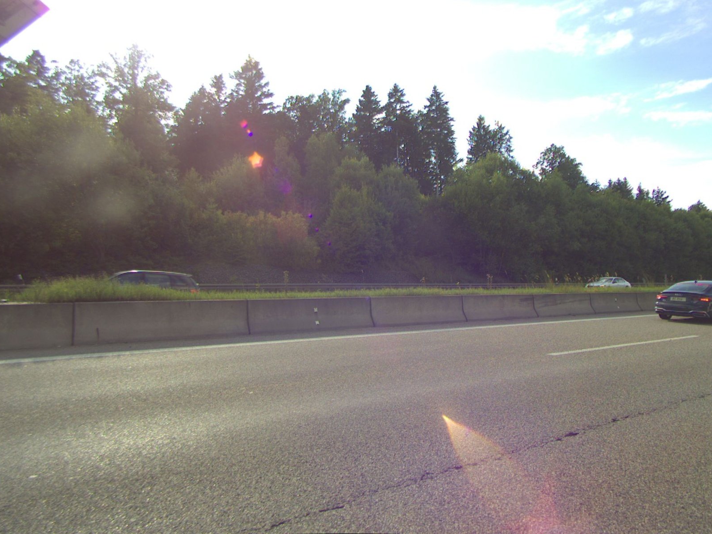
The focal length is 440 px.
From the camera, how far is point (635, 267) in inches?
2340

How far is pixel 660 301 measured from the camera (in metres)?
14.3

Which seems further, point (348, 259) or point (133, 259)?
point (348, 259)

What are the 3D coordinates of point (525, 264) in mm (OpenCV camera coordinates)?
(18440, -299, 48075)

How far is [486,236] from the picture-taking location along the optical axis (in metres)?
44.6

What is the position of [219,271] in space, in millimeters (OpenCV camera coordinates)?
(-10393, 337, 33061)

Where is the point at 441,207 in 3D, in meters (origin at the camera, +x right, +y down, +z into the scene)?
(8.75, -5.89, 45.18)

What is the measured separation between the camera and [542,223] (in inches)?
1959

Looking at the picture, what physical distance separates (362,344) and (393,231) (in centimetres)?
3549

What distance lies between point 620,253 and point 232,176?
5175cm

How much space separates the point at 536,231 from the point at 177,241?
3697cm

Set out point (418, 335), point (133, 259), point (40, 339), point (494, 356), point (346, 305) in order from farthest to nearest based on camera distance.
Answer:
1. point (133, 259)
2. point (346, 305)
3. point (418, 335)
4. point (40, 339)
5. point (494, 356)

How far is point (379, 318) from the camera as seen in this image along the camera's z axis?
12252mm

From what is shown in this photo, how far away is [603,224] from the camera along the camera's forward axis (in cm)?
5586

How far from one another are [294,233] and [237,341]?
28.6m

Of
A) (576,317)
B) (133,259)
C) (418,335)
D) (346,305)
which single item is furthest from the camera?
(133,259)

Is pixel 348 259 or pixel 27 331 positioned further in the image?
pixel 348 259

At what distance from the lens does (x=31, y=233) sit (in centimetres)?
2871

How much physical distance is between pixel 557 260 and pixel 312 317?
48034 millimetres

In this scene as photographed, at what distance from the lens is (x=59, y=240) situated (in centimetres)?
2995

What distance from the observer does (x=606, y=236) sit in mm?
56421

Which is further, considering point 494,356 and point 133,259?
point 133,259

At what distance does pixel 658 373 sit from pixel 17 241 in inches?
1344
